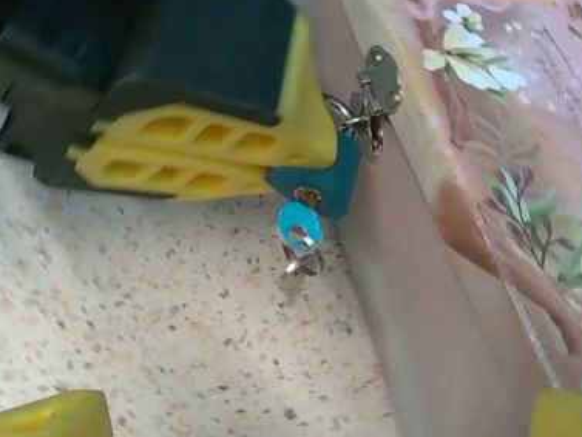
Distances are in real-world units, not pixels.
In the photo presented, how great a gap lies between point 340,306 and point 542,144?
9.3cm

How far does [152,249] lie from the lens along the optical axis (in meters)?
0.22

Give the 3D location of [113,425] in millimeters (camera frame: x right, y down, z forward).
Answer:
(-53, 62, 185)

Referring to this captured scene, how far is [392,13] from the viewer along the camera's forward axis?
176 millimetres

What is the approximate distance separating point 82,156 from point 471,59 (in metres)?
0.11

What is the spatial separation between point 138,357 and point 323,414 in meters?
0.06

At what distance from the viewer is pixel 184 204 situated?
0.751 feet

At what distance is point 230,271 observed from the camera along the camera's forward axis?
0.22m

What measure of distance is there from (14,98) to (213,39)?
4.1 cm

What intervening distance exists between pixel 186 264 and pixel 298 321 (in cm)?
4.5

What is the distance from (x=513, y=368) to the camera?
139mm

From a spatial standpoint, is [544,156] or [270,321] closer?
[544,156]

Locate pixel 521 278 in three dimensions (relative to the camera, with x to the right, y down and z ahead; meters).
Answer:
(0.053, 0.014, 0.138)

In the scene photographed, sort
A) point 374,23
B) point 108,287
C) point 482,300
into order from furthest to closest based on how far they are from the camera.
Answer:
point 108,287, point 374,23, point 482,300

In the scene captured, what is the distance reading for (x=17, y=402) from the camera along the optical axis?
0.18 meters

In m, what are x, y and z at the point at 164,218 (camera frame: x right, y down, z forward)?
(-0.046, 0.000, 0.223)

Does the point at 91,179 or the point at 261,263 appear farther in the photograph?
the point at 261,263

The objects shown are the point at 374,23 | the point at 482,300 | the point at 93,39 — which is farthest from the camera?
the point at 374,23

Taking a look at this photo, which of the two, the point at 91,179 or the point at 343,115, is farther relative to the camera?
the point at 343,115

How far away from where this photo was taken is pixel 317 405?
200 mm

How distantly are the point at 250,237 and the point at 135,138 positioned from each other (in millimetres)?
100

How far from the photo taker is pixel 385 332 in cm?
20.3

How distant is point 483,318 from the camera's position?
0.15 meters
